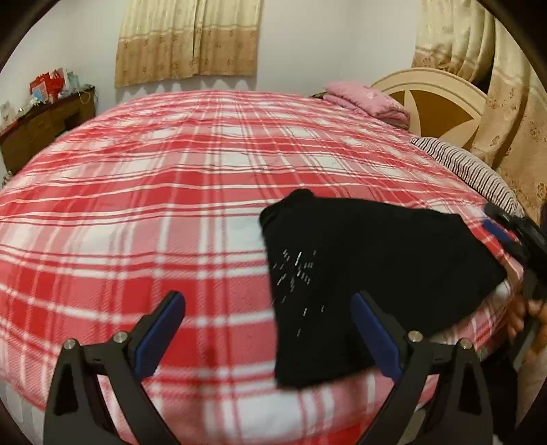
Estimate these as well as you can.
depth at the pink blanket at (x=365, y=102) (centimeters): 98.3
the spot at (x=285, y=413) distance from viewpoint (centimeters): 10.8
the bed at (x=170, y=212) farther than the pants at (x=362, y=274) by (centimeters): 4.9
true distance the pants at (x=362, y=274) to the pink blanket at (x=365, y=102) (centimeters): 127.7
farther object (the spot at (x=148, y=350) | the spot at (x=349, y=76)): spot at (x=349, y=76)
the spot at (x=364, y=392) depth (from camera) (centimeters): 11.7
the spot at (x=292, y=81) depth estimate (centimeters): 184.1
